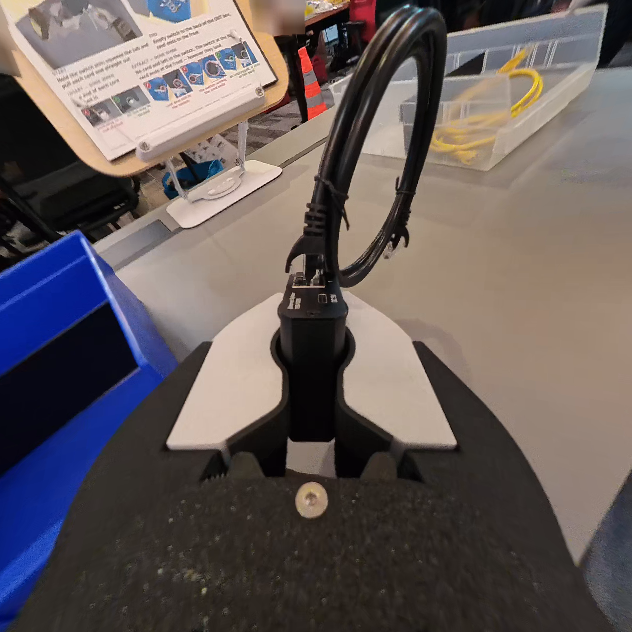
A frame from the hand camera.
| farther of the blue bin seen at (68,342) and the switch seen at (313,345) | The blue bin. |
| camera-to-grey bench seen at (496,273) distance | 241 mm. |
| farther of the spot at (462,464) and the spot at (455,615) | The spot at (462,464). |
